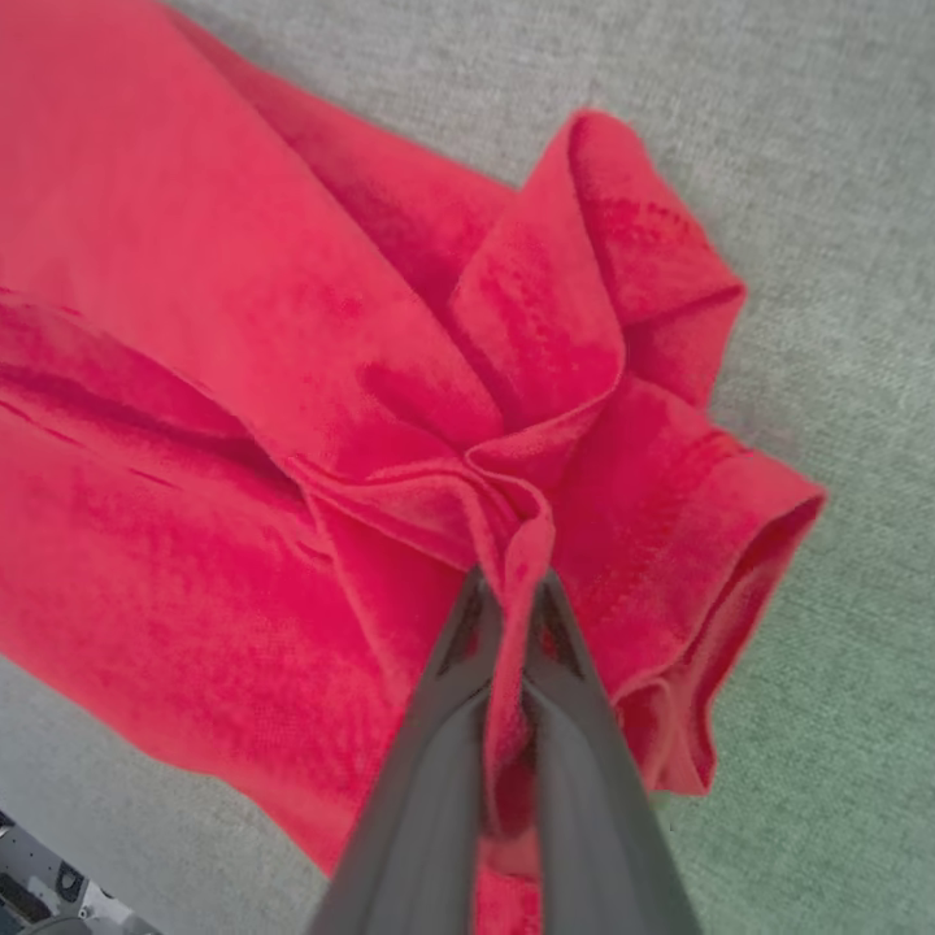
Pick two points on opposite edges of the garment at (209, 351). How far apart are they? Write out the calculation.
Real size ≈ 15.1 cm
Opposite edges: (80, 702), (305, 93)
Size in pixels = √((305 - 80)² + (702 - 93)²) = 649 px
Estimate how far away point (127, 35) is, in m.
0.131
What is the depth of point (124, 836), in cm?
16.9
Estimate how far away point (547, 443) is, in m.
0.104
